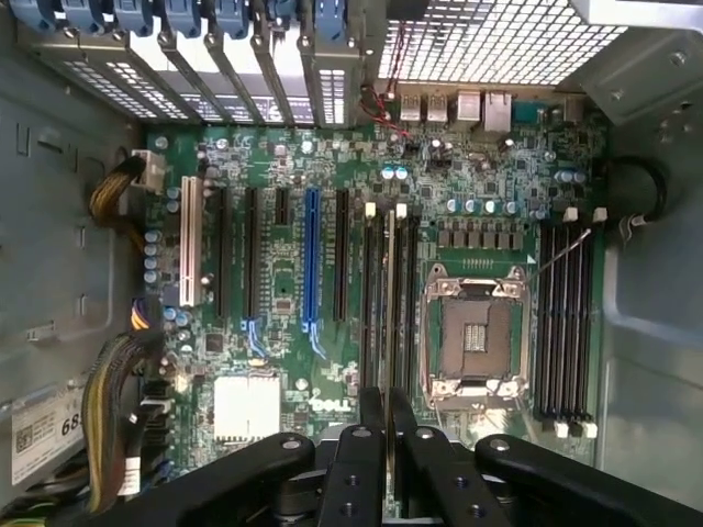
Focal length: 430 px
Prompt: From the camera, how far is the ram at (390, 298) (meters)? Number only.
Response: 0.301

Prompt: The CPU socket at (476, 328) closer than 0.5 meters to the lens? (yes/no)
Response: yes

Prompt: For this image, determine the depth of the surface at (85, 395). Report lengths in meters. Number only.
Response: 0.216

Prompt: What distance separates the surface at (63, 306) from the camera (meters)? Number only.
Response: 0.224

